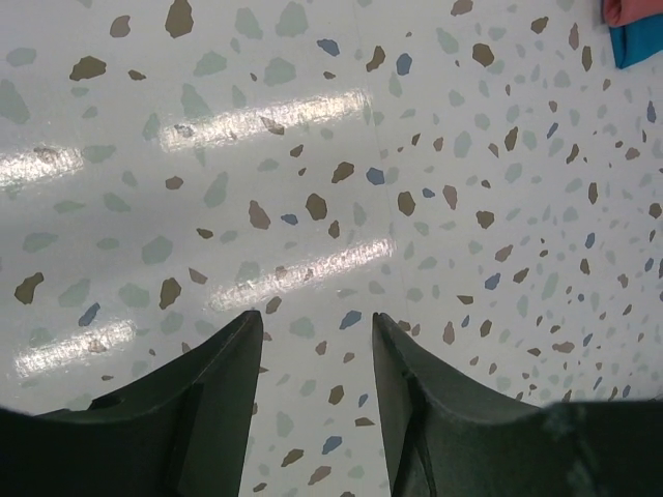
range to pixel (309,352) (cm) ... 29.5
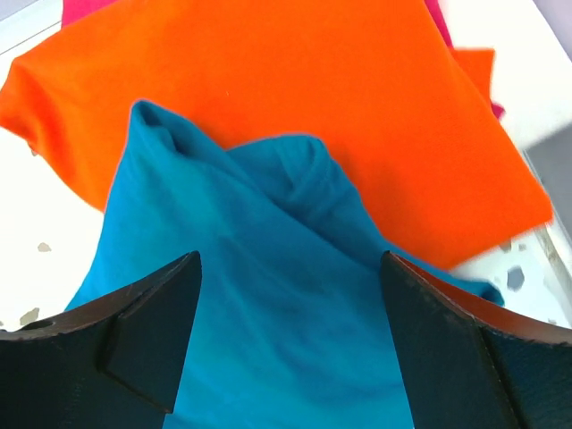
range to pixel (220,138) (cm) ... 17.4
